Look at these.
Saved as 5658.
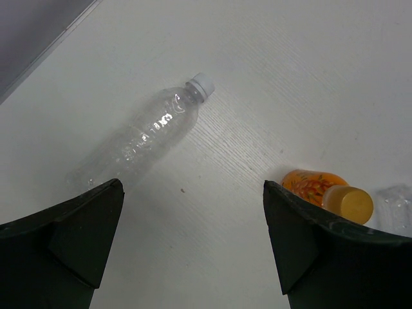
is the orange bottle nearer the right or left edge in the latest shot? right
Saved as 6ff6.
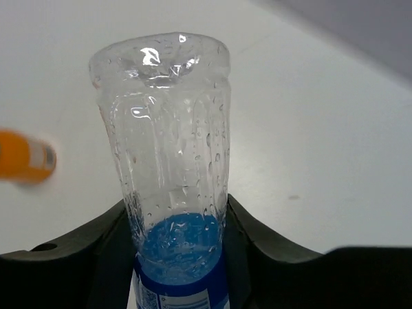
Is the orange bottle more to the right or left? left
